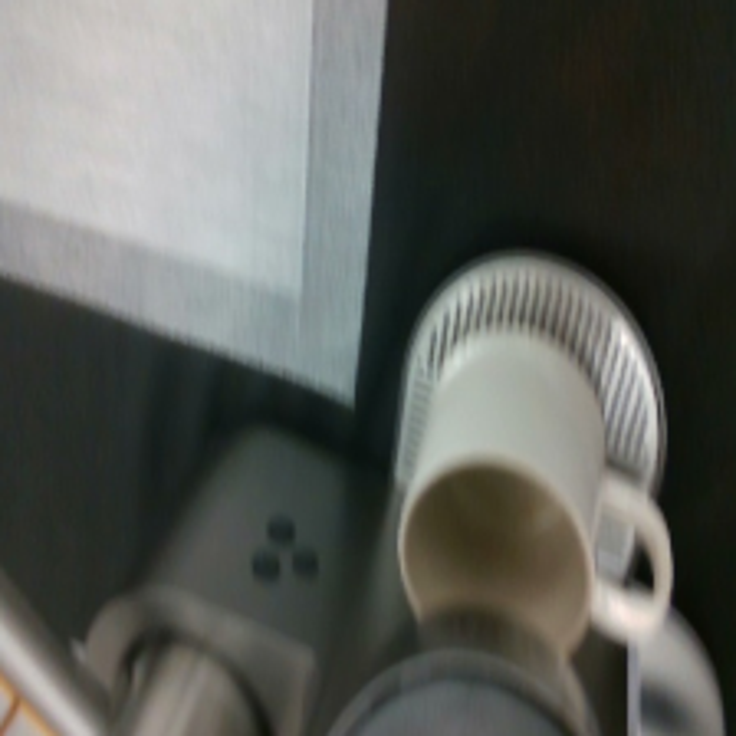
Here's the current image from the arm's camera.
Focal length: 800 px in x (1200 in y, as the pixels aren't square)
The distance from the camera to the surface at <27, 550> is 0.65 m.
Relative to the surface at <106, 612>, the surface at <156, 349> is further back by 0.11 m.
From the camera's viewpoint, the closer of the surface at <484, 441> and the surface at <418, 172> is the surface at <484, 441>.
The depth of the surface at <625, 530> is 0.47 m.
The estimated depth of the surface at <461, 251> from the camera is 0.46 m.
